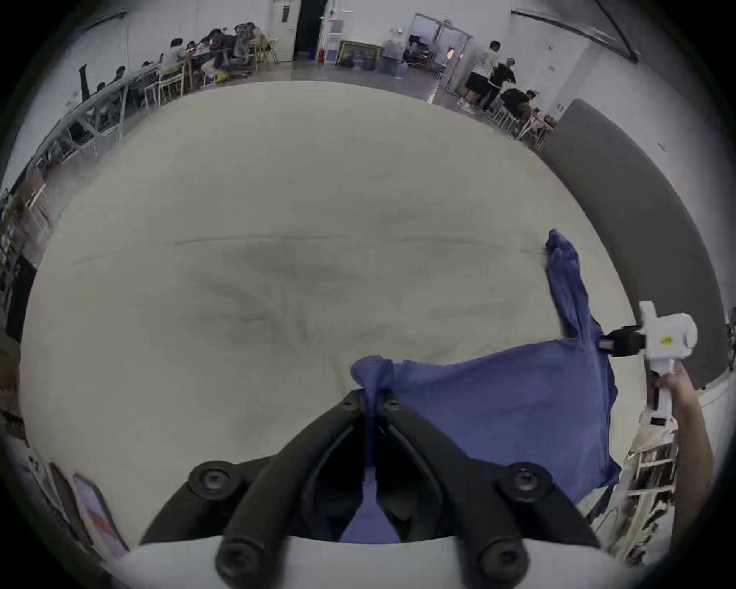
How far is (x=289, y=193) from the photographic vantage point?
26.1 centimetres

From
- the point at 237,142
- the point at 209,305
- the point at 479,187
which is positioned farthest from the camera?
the point at 479,187

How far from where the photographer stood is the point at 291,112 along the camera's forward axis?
38.9 cm

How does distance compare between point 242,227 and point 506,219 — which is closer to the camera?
point 242,227

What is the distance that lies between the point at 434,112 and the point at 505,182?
0.457 metres

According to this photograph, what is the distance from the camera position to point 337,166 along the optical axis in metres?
0.308

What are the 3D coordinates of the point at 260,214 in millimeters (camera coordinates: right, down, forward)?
(-133, -99, 236)

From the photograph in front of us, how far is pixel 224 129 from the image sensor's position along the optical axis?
0.318 meters

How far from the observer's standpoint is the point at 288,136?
33.0 centimetres

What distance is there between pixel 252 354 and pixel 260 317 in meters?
0.036

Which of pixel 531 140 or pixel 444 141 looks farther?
pixel 531 140

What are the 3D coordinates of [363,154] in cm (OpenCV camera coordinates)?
(-0.9, -25.2, 33.9)

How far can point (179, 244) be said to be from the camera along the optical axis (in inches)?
7.68

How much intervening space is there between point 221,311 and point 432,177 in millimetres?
391

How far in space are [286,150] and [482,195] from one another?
1.246 ft

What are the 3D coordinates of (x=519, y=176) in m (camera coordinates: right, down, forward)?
(0.483, -0.379, 0.518)

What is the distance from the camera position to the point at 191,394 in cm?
13.9

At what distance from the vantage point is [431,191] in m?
0.329

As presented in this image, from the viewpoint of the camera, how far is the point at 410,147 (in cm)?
39.6

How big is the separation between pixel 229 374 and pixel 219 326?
46mm

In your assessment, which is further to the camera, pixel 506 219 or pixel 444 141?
pixel 444 141

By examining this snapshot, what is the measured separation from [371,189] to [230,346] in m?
0.272

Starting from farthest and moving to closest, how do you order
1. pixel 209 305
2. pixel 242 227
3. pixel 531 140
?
pixel 531 140
pixel 242 227
pixel 209 305
